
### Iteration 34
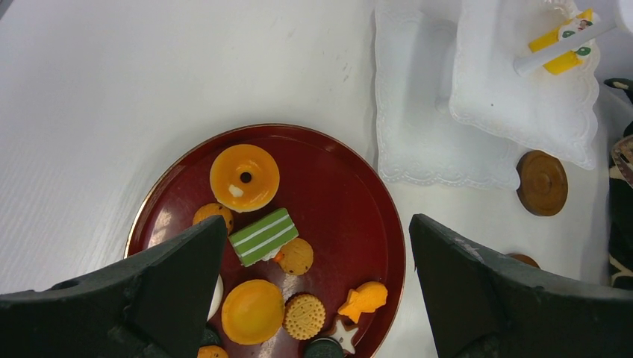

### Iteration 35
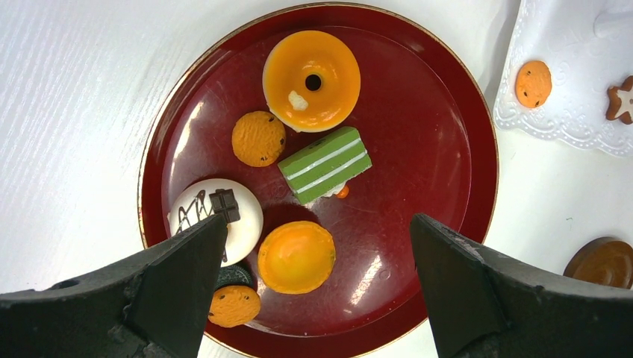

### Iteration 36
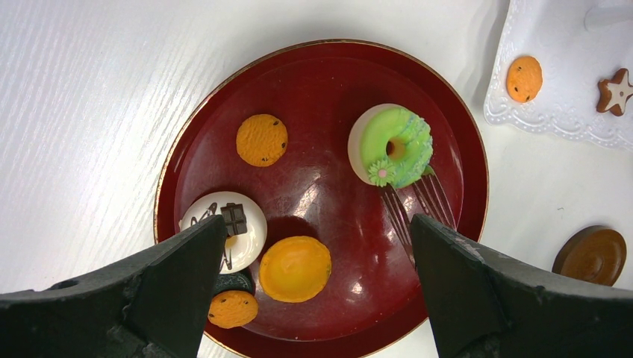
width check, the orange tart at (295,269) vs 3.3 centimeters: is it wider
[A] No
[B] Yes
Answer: B
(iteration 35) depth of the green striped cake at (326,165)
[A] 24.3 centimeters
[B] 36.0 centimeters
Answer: A
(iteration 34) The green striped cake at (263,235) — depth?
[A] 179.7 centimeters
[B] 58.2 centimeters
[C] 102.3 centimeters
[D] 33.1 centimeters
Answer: D
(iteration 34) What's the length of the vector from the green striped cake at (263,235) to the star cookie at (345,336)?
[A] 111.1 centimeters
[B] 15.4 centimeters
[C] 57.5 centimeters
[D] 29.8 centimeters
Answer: B
